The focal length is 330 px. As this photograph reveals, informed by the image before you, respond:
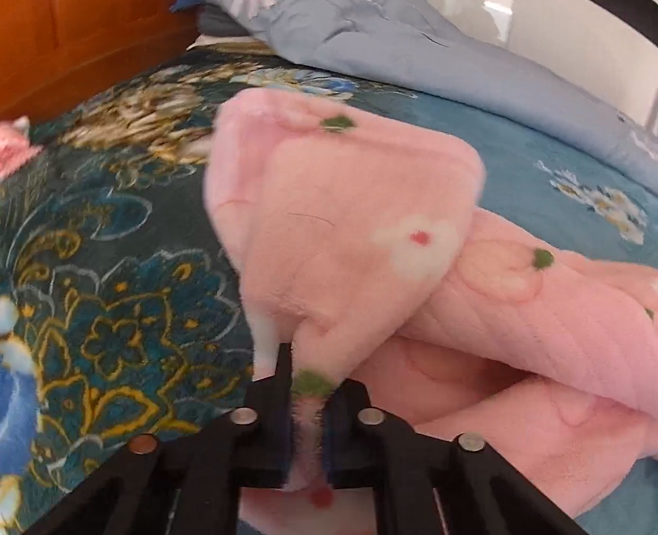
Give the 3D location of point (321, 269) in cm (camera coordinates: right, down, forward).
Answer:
(-0.3, 0.1, 11.3)

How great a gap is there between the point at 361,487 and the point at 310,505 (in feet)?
0.08

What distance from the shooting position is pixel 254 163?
0.16 m

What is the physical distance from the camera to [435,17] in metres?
0.92

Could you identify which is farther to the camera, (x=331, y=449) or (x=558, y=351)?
(x=558, y=351)

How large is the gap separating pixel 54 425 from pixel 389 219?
0.589 feet

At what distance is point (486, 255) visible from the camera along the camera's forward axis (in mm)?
116

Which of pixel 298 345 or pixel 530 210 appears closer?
pixel 298 345

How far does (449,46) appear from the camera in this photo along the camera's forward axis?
57.6 centimetres

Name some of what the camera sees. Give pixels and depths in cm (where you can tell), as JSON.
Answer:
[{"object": "wooden headboard", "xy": [4, 15]}, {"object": "pink garment", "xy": [348, 233], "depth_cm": 12.0}]

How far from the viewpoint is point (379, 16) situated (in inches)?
22.77

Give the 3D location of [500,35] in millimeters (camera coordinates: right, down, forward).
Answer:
(917, -1179, 1190)

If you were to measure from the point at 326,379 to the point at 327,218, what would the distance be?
0.06 meters

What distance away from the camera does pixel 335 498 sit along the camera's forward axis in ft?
0.27

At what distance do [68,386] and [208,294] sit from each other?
0.09m

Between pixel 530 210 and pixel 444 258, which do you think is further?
pixel 530 210

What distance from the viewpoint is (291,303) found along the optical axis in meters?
0.11

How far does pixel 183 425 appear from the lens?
118mm
